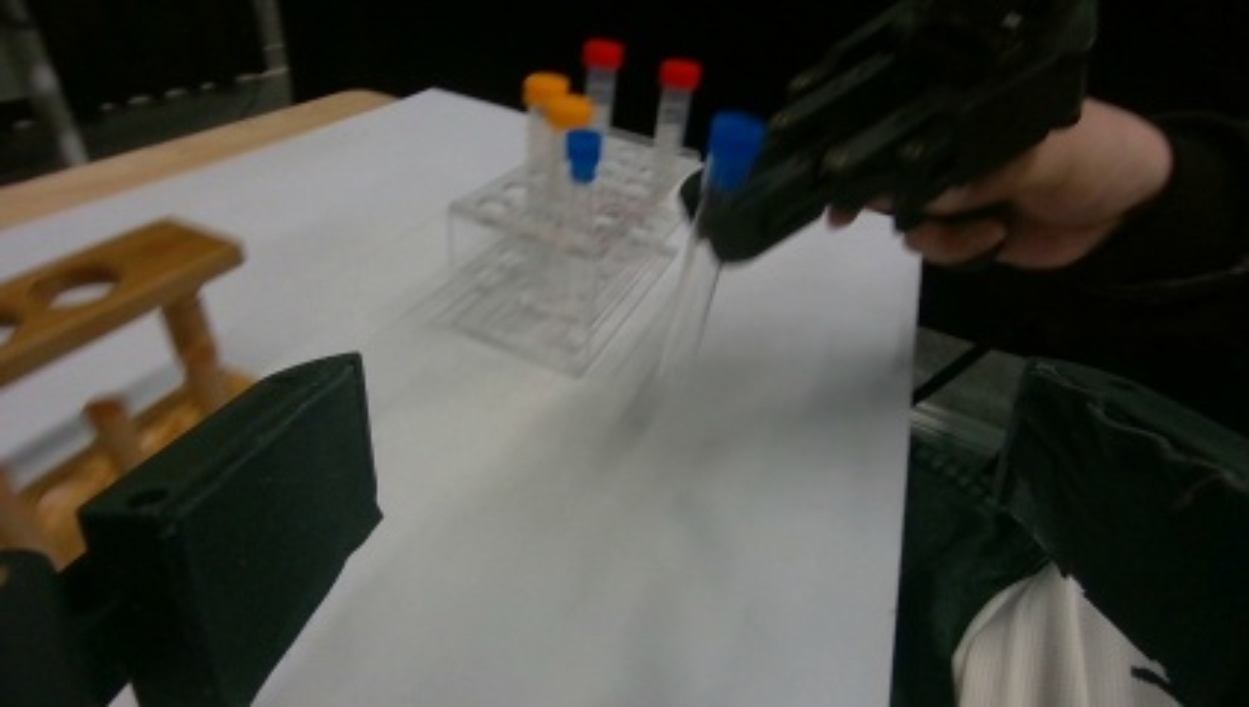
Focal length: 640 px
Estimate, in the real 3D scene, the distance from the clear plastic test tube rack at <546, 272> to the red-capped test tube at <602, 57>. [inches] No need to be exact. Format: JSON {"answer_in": 6}
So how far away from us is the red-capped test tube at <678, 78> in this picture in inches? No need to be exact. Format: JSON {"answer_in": 14}
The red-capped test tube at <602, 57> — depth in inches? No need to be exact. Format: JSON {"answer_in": 15}
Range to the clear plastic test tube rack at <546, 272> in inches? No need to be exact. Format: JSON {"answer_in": 12}
